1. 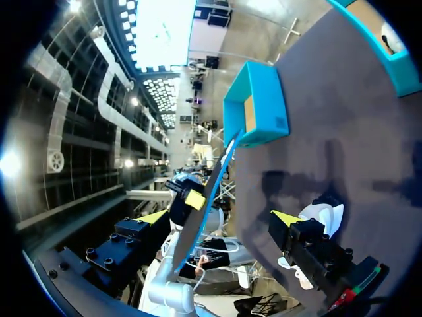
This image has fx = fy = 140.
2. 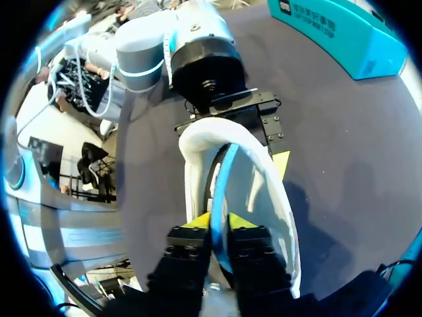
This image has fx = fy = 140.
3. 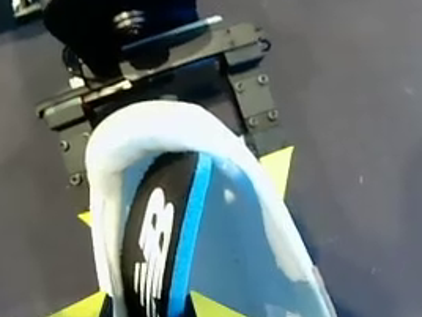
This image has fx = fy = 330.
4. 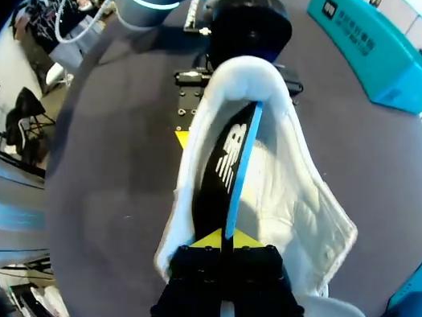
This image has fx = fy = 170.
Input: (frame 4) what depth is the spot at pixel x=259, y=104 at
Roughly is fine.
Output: 0.1 meters
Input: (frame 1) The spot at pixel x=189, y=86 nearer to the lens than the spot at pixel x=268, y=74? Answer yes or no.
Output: no
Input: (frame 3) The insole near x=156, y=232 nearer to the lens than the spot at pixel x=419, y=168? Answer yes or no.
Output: yes
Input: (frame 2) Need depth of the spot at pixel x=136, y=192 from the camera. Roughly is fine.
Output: 0.3 meters
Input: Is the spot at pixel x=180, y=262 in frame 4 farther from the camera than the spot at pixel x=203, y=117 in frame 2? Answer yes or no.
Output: no
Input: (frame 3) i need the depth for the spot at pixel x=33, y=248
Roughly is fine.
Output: 0.2 meters
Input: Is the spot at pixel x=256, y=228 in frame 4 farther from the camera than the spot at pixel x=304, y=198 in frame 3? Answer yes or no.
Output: no
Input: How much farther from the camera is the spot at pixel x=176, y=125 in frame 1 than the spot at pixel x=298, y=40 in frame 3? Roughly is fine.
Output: 6.7 meters
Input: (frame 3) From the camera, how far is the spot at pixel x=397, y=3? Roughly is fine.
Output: 0.2 meters
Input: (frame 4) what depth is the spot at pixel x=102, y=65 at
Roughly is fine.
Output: 0.3 meters
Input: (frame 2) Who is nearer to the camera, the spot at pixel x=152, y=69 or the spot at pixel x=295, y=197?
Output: the spot at pixel x=295, y=197
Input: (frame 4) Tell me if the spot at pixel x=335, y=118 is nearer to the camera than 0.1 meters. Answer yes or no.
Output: no
